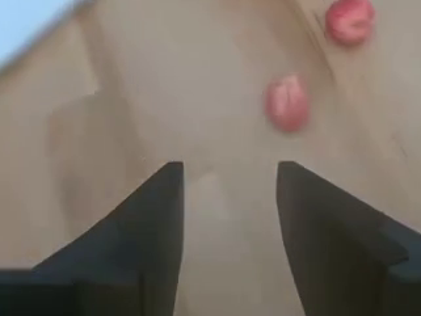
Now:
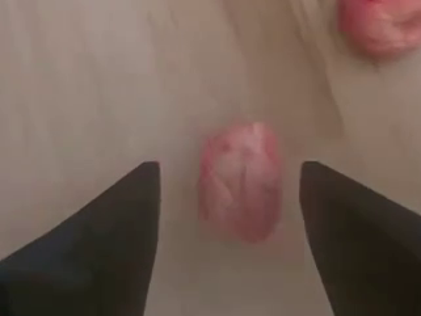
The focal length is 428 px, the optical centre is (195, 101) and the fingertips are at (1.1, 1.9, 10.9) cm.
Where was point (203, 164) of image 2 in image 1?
[268, 94]
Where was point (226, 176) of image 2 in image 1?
[280, 96]
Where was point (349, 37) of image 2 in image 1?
[331, 34]
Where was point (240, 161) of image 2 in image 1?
[286, 89]
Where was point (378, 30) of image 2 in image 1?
[343, 28]
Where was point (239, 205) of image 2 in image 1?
[288, 108]
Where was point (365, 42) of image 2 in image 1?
[338, 34]
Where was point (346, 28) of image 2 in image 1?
[330, 30]
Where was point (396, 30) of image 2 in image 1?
[352, 28]
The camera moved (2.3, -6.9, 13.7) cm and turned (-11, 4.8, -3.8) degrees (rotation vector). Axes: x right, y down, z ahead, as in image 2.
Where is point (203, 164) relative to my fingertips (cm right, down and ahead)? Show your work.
In image 1: (268, 94)
Lens distortion: small
Corrected for the turn = (268, 94) rotated by (11, -4.8, 3.8) degrees = (236, 15)
Shift in y = 15 - 164 = -149 px
Pixels from centre = 15 - 101 = -86 px
Depth = (focal length * move down - pixels from centre * move ahead) / shift = (428 * (-6.9) - (-86) * 13.7) / (-149) = (-2953.2 - (-1178.2)) / (-149) = -1775 / (-149) = 11.9 cm
Right of the camera = (x - centre x) * depth / focal length = (203 - 195) * 11.9 / 428 = 0.2 cm
Down from the camera = (y - centre y) * depth / focal length = (164 - 101) * 11.9 / 428 = 1.8 cm
From the fingertips = (right, down, depth) - fingertips = (0.2, 1.8, 11.9) - (1.1, 1.9, 10.9) = (-0.9, -0.1, 1.0) cm
Between the fingers? maybe
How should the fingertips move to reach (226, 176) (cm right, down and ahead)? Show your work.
In image 1: (280, 96)
Lens distortion: small
Corrected for the turn = (280, 96) rotated by (11, -4.8, 3.8) degrees = (247, 18)
Shift in y = 18 - 176 = -158 px
Pixels from centre = 18 - 101 = -83 px
Depth = (focal length * move down - pixels from centre * move ahead) / shift = (428 * (-6.9) - (-83) * 13.7) / (-158) = (-2953.2 - (-1137.1)) / (-158) = -1816.1 / (-158) = 11.5 cm
Right of the camera = (x - centre x) * depth / focal length = (226 - 195) * 11.5 / 428 = 0.8 cm
Down from the camera = (y - centre y) * depth / focal length = (176 - 101) * 11.5 / 428 = 2.0 cm
From the fingertips = (right, down, depth) - fingertips = (0.8, 2.0, 11.5) - (1.1, 1.9, 10.9) = (-0.3, 0.1, 0.6) cm
Between the fingers? yes
